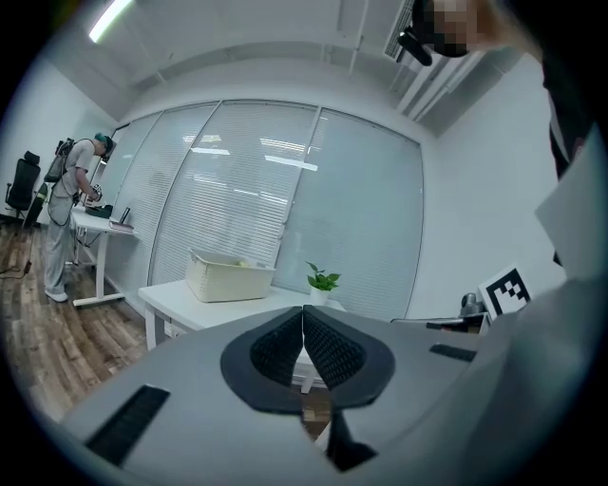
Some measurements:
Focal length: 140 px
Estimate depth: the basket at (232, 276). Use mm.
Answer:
Approx. 470 mm.
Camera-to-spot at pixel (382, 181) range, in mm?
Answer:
Approx. 1024 mm.
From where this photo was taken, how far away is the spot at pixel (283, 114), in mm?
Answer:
Approx. 1053 mm.
